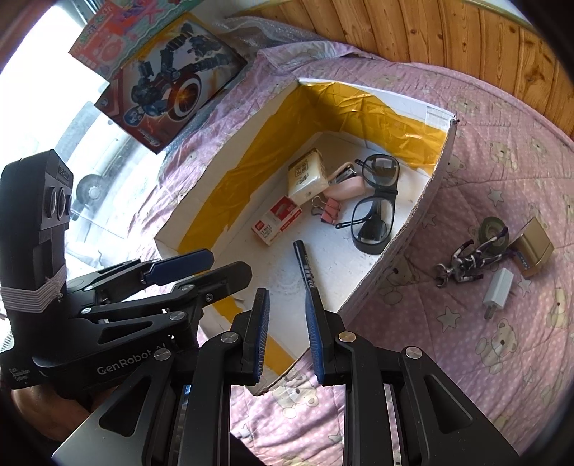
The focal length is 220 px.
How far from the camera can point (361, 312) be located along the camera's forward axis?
0.232m

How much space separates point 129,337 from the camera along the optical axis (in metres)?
0.063

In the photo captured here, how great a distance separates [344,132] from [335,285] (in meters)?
0.231

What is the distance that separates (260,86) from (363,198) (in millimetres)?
460

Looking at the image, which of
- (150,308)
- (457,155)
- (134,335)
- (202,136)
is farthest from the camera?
(202,136)

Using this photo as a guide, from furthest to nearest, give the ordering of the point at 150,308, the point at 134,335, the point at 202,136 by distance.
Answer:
the point at 202,136
the point at 150,308
the point at 134,335

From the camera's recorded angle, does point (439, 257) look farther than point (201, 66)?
No

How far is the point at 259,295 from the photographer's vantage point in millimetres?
111

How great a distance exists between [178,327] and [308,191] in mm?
237

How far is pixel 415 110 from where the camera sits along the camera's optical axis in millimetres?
179

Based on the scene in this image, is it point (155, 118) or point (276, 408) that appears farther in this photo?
point (155, 118)

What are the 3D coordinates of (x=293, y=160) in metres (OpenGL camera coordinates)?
(0.015, 0.127, -0.347)

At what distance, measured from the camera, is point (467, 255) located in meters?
0.190

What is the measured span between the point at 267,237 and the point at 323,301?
11.6 cm

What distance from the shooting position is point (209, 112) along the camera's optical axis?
554 mm

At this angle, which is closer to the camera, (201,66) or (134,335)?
(134,335)

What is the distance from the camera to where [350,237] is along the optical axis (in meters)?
0.271

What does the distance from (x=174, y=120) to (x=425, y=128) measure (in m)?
0.689

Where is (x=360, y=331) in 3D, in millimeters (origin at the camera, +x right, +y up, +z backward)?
(86, -105, -224)

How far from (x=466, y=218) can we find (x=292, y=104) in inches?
11.38

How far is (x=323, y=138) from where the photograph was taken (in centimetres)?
34.5

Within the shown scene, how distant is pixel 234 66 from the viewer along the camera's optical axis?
56.5 centimetres

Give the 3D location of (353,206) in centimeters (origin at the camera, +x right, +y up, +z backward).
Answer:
(9.2, 4.1, -28.4)
